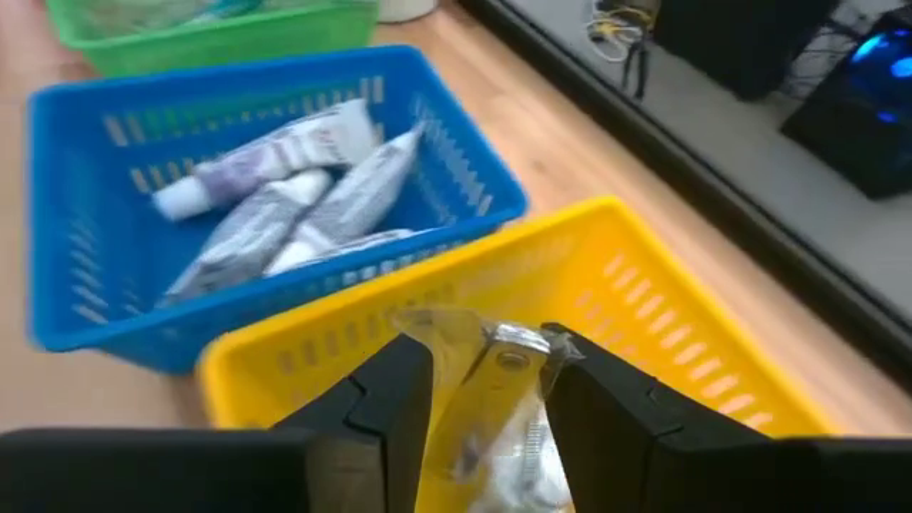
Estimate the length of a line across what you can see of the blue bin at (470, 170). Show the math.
Real span ≈ 15.3 cm
Edges: (30, 240), (516, 180)
Span in the image = √((516 − 30)² + (240 − 180)²) = 490 px
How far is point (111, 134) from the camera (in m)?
0.177
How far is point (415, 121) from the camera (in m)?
0.222
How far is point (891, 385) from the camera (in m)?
0.217
